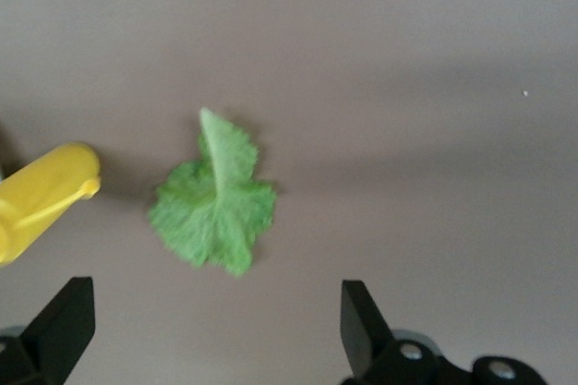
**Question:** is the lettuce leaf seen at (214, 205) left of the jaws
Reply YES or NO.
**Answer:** YES

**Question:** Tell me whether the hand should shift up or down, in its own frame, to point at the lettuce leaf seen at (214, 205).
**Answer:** down

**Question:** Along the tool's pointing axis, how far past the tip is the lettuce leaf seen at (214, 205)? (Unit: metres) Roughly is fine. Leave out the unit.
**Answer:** 0.22

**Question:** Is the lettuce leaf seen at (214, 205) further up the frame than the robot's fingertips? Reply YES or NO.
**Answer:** YES

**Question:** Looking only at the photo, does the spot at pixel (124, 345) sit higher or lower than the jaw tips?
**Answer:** lower

